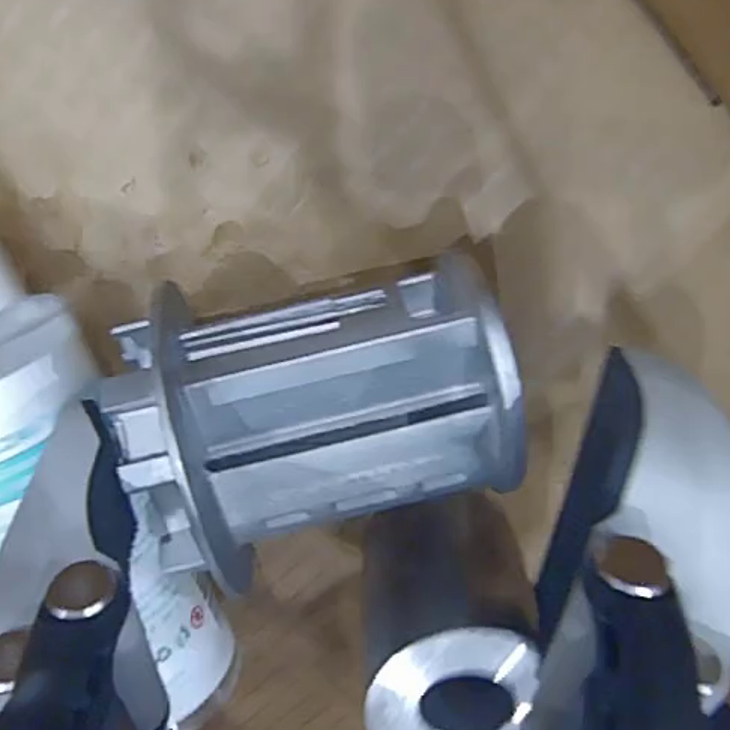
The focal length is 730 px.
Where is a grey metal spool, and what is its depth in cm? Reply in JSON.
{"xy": [319, 416], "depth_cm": 10.7}
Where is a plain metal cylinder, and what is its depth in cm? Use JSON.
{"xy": [439, 694], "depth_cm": 12.1}
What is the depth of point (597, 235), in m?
0.15
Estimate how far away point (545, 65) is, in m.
0.14
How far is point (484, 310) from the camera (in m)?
0.11
